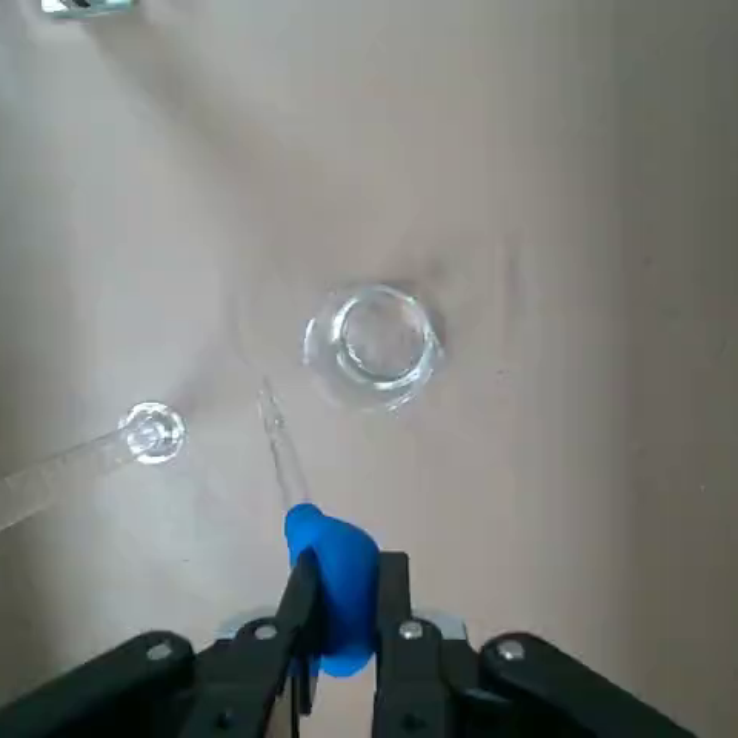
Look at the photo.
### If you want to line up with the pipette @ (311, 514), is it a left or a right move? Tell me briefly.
Aligning the TCP with the pipette @ (311, 514) requires a shift to the left.

